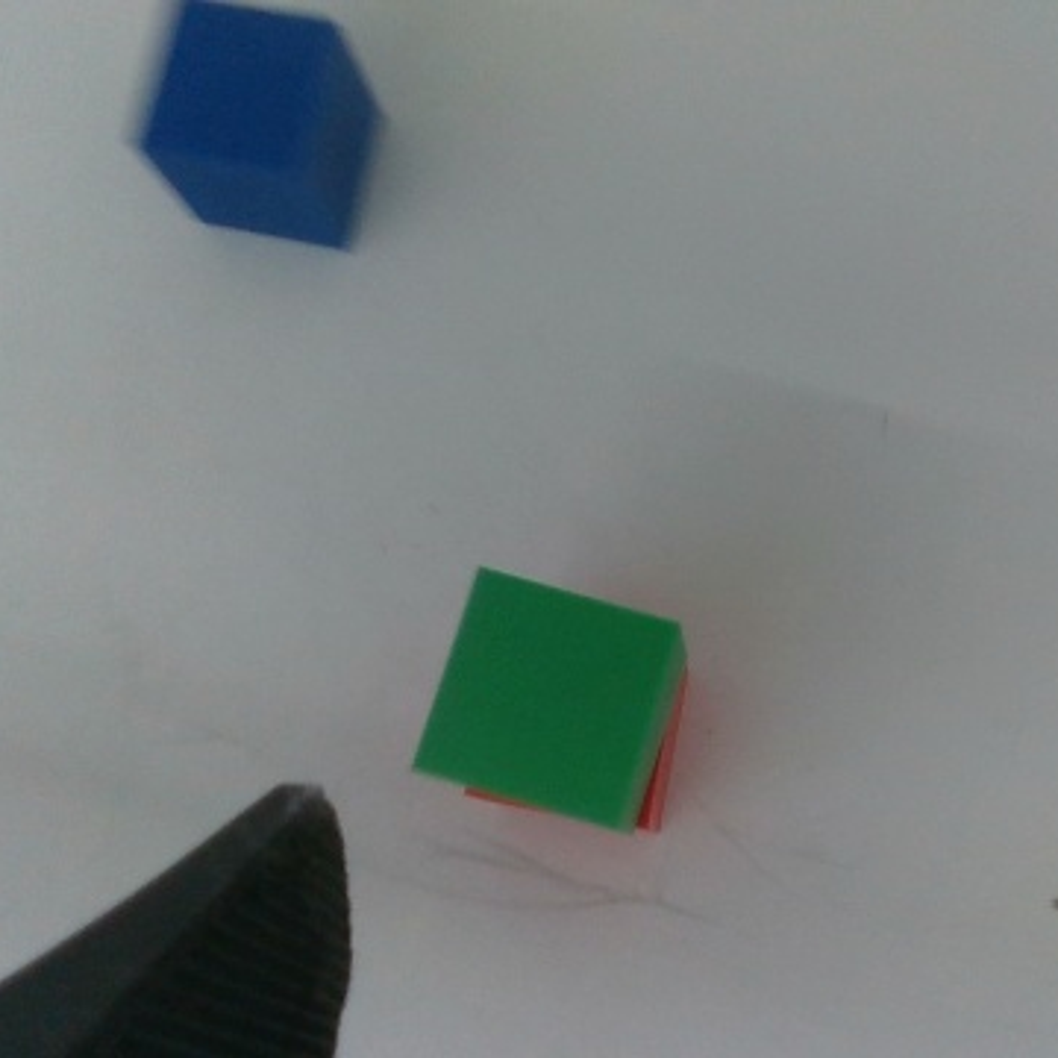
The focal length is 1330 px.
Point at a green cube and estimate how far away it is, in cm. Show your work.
Position in the image: (565, 671)
Edges: (448, 665), (663, 734)
Span in pixels = sqrt((663 - 448)^2 + (734 - 665)^2) = 226 px
Actual span: about 5.3 cm
Distance from the camera = focal length * actual span / span in pixels = 1330 * 5.3 / 226 = 31.2 cm
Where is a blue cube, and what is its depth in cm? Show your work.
Position in the image: (263, 113)
Edges: (156, 94), (372, 148)
Span in pixels = sqrt((372 - 156)^2 + (148 - 94)^2) = 223 px
Actual span: about 6.9 cm
Distance from the camera = focal length * actual span / span in pixels = 1330 * 6.9 / 223 = 41.2 cm
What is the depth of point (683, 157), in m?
0.455
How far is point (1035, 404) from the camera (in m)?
0.429
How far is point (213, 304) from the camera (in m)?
0.448
